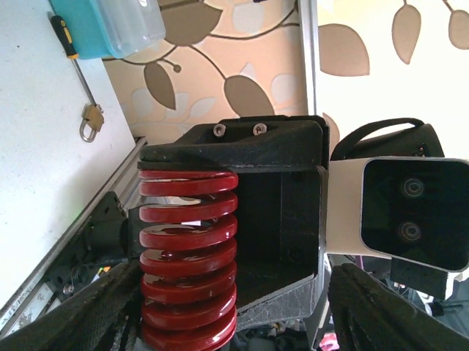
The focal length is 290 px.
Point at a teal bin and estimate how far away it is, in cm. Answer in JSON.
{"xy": [116, 28], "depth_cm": 44.5}
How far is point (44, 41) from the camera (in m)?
0.41
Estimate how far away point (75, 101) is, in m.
0.47
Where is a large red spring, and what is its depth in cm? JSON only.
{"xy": [187, 265], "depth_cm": 7.5}
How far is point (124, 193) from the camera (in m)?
0.56
